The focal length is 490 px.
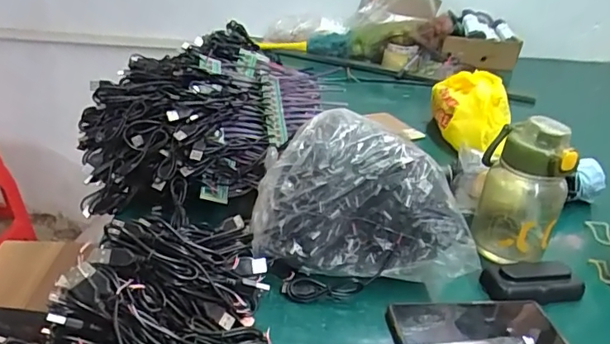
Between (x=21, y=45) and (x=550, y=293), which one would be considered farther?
(x=21, y=45)

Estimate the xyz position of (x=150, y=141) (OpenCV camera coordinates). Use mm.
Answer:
(-183, -36, 586)

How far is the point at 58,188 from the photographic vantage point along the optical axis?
5.135 ft

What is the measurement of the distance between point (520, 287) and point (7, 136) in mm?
1547

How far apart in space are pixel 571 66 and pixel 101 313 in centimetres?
129.3

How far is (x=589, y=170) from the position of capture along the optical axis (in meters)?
0.699

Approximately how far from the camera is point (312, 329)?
473mm

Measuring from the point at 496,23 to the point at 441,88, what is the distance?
47.8cm

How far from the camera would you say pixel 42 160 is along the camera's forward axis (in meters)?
1.544

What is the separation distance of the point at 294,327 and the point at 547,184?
0.326 meters

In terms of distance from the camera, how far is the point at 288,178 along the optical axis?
1.692 ft

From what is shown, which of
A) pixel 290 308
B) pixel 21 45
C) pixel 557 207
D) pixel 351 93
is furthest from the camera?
pixel 21 45

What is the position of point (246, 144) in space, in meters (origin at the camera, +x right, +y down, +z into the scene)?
(-0.073, -0.035, 0.618)

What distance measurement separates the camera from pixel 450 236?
50.6cm

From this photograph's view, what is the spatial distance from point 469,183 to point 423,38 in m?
0.618

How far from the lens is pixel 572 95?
135.3 centimetres

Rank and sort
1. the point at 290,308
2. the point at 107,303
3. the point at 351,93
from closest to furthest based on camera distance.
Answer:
the point at 107,303
the point at 290,308
the point at 351,93

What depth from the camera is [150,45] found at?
124.5cm

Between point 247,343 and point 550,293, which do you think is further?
point 550,293

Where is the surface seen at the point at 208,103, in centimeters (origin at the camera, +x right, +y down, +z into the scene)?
(-11.9, -8.4, 60.8)

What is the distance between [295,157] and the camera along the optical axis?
511 mm

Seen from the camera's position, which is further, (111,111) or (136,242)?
(111,111)

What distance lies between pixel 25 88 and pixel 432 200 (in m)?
1.390
